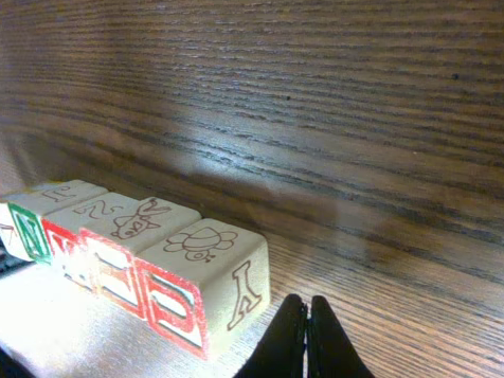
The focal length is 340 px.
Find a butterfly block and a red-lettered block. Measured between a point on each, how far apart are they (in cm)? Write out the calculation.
Butterfly block: pixel (202, 268), depth ≈ 10.0 cm
Red-lettered block: pixel (172, 297), depth ≈ 10.2 cm
Gap in the image plane ≈ 1.3 cm
Depth gap = 10.2 − 10.0 = 0.2 cm
Straight-line distance = √(gap in the image plane² + depth gap²) = √(1.3² + 0.2²) = 1.3 cm
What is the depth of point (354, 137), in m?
0.090
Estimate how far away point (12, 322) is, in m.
0.354
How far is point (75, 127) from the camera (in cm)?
16.1
